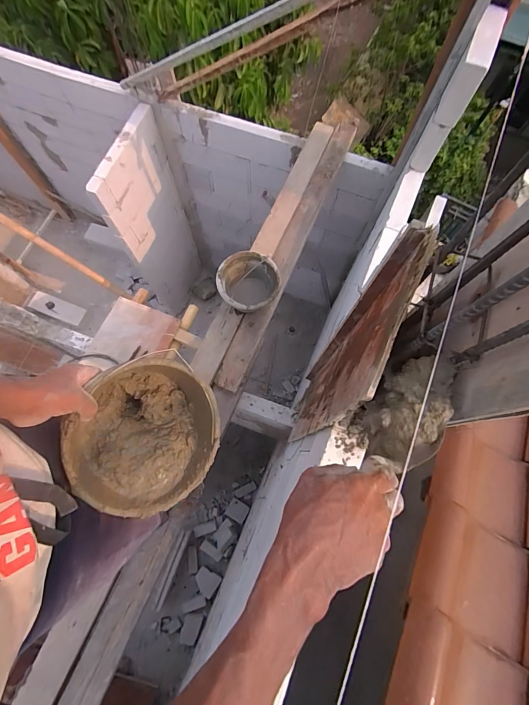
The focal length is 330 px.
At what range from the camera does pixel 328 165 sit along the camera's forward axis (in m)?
1.741

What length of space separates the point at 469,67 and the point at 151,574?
1.919 metres

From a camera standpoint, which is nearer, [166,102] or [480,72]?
[480,72]

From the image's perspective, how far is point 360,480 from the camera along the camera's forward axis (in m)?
0.304

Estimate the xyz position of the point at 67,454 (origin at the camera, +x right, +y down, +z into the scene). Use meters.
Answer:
(-0.289, 0.148, 0.486)

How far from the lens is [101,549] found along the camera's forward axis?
58.8cm

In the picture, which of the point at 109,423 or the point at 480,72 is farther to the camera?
the point at 480,72

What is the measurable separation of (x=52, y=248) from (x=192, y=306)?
1.477 meters

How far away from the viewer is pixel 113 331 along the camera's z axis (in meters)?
1.480

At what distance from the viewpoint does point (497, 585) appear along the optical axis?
891 mm

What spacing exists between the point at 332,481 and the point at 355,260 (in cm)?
242.6

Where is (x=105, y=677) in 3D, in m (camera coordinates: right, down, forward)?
(-0.504, 1.027, 1.078)

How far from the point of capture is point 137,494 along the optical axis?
571 millimetres

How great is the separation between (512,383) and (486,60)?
115.1cm

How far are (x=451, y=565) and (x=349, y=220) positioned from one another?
1.990 meters

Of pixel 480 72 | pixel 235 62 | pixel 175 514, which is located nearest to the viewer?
pixel 480 72

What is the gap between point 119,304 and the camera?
1508mm

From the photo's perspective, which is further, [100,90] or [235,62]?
[100,90]

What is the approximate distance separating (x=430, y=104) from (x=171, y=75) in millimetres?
1322

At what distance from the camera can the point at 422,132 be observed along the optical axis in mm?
1257

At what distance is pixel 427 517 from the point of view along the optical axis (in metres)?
0.936

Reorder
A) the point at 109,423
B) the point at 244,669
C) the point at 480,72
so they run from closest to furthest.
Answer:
the point at 244,669, the point at 109,423, the point at 480,72

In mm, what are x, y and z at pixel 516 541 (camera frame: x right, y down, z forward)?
(700, 523, 956)
